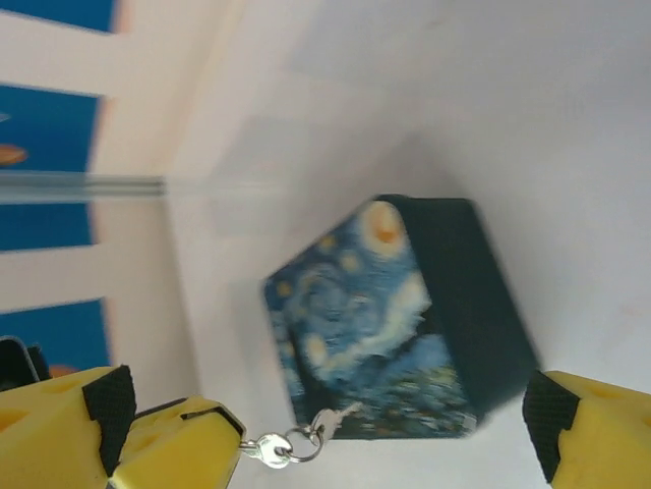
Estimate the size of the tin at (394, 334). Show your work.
Real span ≈ 12.8 cm
Endpoints: (347, 217), (436, 438)
Apparent span = √((436 - 347)² + (438 - 217)²) = 238 px
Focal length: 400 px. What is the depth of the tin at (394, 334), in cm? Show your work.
Depth = focal length · real span / apparent span = 400 · 12.8 / 238 = 21.5 cm
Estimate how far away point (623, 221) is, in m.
0.19
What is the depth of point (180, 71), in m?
0.60
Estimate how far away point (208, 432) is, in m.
0.14
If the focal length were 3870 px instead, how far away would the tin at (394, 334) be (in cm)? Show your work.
Depth = focal length · real span / apparent span = 3870 · 12.8 / 238 = 208.1 cm
